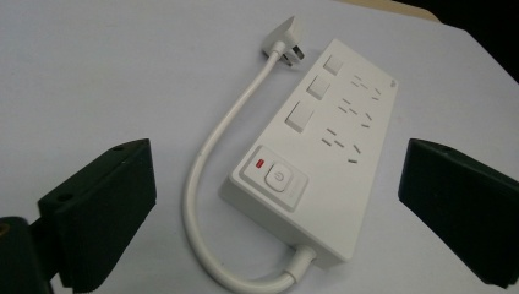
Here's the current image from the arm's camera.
The distance of the plug @ (282,41) from the power strip @ (298,183) is about 14cm.
Relative to the camera, the plug @ (282,41) sits at a depth of 24cm.
For the power strip, the width is 8cm.
